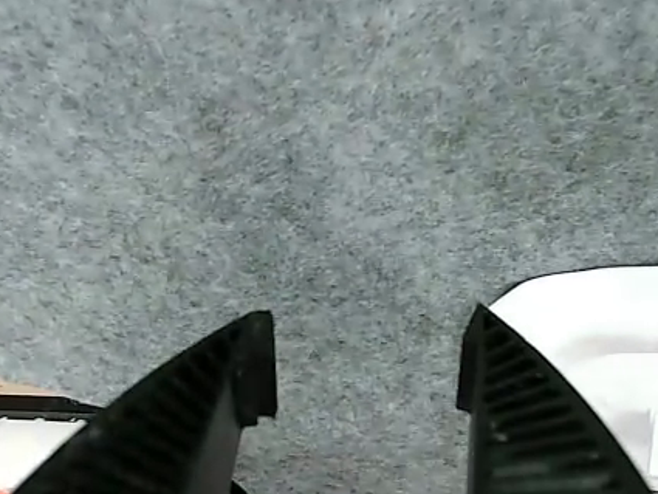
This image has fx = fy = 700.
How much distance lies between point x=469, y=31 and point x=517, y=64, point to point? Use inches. 0.5 inches
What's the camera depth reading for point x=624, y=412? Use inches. 8.4 inches
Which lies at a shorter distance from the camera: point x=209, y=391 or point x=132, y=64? point x=209, y=391
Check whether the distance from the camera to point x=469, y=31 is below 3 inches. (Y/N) N
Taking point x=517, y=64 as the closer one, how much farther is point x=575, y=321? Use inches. 1.8 inches
